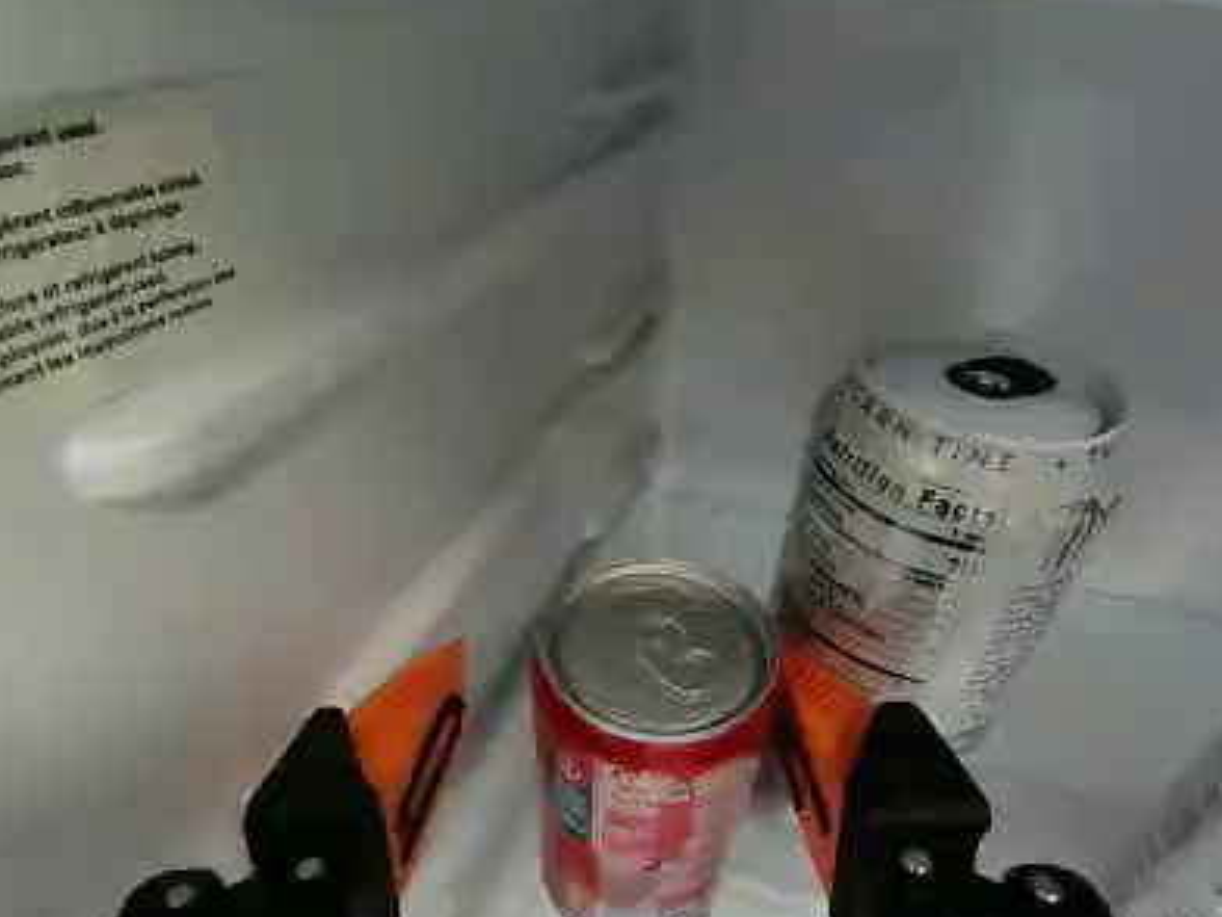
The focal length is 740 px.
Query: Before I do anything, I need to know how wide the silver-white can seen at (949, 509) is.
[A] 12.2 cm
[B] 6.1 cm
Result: B
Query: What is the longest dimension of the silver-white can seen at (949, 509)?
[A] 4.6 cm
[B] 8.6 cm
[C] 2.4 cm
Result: B
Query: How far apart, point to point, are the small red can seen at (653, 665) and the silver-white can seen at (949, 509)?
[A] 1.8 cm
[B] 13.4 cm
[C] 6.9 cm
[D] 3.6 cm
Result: C
